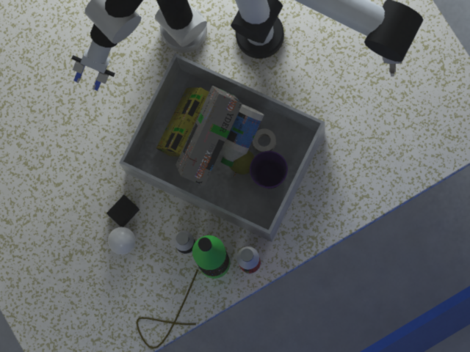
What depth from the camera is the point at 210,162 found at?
371.3 cm

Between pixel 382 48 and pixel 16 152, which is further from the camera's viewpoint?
pixel 16 152

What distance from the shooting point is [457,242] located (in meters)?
4.476

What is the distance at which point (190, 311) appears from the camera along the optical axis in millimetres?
3874

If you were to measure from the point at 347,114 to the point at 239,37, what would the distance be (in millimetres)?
326

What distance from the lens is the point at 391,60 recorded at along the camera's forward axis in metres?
3.543

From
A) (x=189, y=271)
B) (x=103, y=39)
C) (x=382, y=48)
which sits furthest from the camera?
(x=189, y=271)

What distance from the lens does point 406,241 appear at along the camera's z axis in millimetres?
4485

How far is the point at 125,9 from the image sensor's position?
3545 millimetres

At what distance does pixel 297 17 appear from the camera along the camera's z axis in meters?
4.002

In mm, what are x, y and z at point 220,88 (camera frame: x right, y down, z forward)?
(-35, -217, 3975)

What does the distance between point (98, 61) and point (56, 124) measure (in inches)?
13.81

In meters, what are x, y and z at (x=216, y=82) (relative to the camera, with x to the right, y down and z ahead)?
(-0.046, -0.230, 3.940)

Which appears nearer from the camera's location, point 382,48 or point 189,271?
point 382,48

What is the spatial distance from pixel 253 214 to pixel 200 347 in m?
0.689

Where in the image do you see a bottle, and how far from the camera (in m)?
(241,134), 3.812 m

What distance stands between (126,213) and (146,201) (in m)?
0.071

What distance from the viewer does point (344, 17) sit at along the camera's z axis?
3386mm
